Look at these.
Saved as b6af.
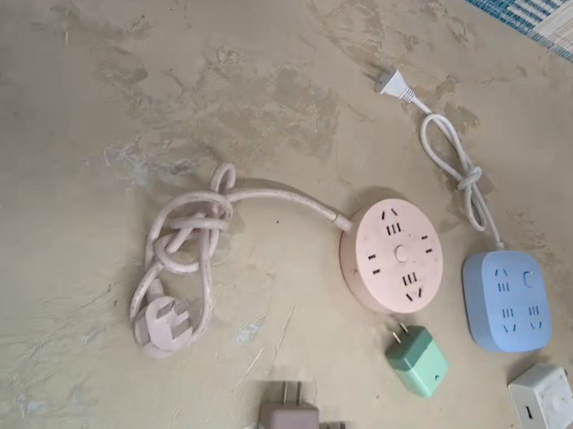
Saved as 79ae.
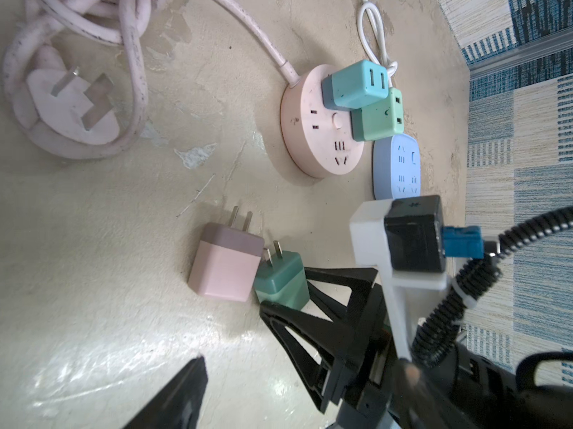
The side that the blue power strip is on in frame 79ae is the right.
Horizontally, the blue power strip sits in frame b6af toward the right.
